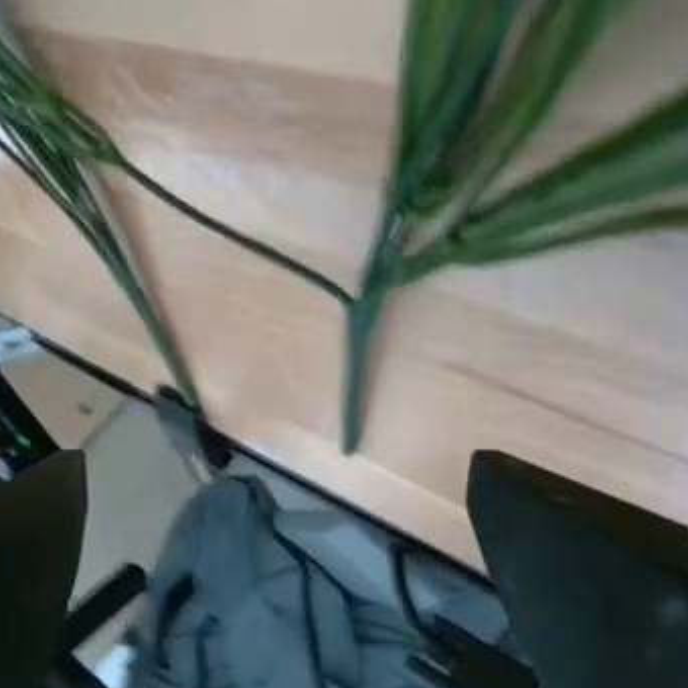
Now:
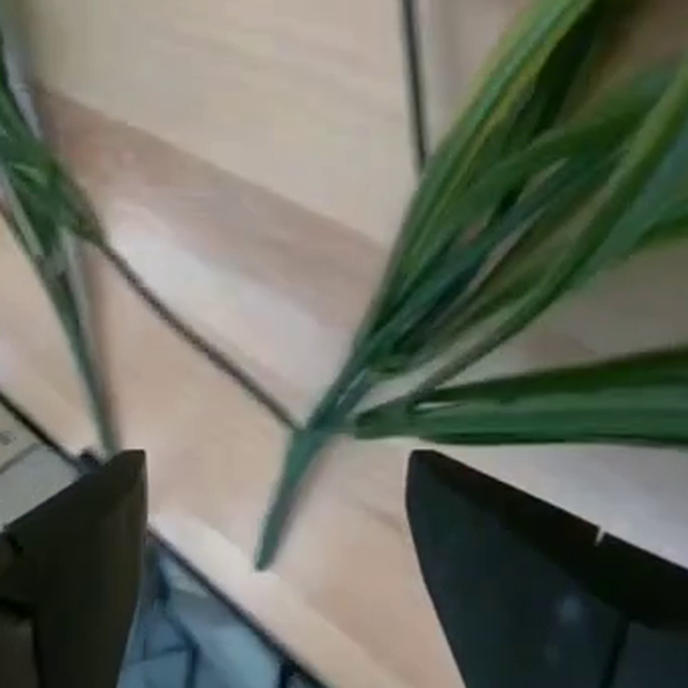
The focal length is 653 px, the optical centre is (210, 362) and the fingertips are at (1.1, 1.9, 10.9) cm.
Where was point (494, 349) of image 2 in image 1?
[515, 152]
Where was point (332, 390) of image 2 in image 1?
[375, 248]
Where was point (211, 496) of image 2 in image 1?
[293, 398]
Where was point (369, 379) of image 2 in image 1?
[406, 224]
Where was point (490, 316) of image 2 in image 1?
[508, 119]
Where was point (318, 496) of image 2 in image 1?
[387, 360]
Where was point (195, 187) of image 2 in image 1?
[195, 85]
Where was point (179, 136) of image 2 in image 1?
[167, 35]
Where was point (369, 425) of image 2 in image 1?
[419, 264]
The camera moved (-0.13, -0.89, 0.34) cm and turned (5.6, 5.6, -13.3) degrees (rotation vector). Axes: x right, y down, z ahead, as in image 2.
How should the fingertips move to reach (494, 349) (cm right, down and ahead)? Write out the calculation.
Match in image 1: (515, 152)
Lens distortion: small
Corrected for the turn = (515, 152) rotated by (-5.6, -5.6, 13.3) degrees = (466, 290)
Shift in y = 290 - 349 = -59 px
Pixels from centre = 290 - 362 = -72 px
Depth = (focal length * move down - pixels from centre * move ahead) / shift = (653 * (-0.89) - (-72) * 0.34) / (-59) = (-581.17 - (-24.48)) / (-59) = -556.69 / (-59) = 9.4 cm
Right of the camera = (x - centre x) * depth / focal length = (494 - 210) * 9.4 / 653 = 4.1 cm
Down from the camera = (y - centre y) * depth / focal length = (349 - 362) * 9.4 / 653 = -0.2 cm
Offset = (right, down, depth) - fingertips = (4.1, -0.2, 9.4) - (1.1, 1.9, 10.9) = (3.0, -2.1, -1.5) cm
Between the fingers? no
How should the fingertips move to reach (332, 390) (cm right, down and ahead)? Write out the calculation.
Match in image 1: (375, 248)
Lens distortion: small
Corrected for the turn = (375, 248) rotated by (-5.6, -5.6, 13.3) degrees = (322, 346)
Shift in y = 346 - 390 = -44 px
Pixels from centre = 346 - 362 = -16 px
Depth = (focal length * move down - pixels from centre * move ahead) / shift = (653 * (-0.89) - (-16) * 0.34) / (-44) = (-581.17 - (-5.44)) / (-44) = -575.73 / (-44) = 13.1 cm
Right of the camera = (x - centre x) * depth / focal length = (332 - 210) * 13.1 / 653 = 2.4 cm
Down from the camera = (y - centre y) * depth / focal length = (390 - 362) * 13.1 / 653 = 0.6 cm
Offset = (right, down, depth) - fingertips = (2.4, 0.6, 13.1) - (1.1, 1.9, 10.9) = (1.3, -1.3, 2.2) cm
Between the fingers? no
